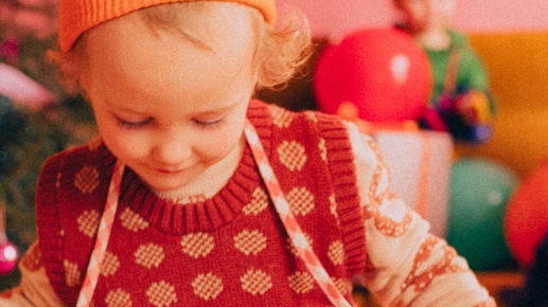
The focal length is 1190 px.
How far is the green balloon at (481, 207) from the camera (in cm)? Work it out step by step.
Opposite edges: (481, 158), (478, 271)
Actual size ≈ 21.4 cm
Size in the image = √((481 − 478)² + (271 − 158)²) = 113 px
Distance from the camera = focal length × actual size / size in the image = 1190 × 21.4 / 113 = 225.4 cm
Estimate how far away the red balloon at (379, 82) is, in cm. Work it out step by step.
Opposite edges: (313, 76), (432, 77)
Actual size ≈ 22.5 cm
Size in the image = √((432 − 313)² + (77 − 76)²) = 119 px
Distance from the camera = focal length × actual size / size in the image = 1190 × 22.5 / 119 = 225.0 cm
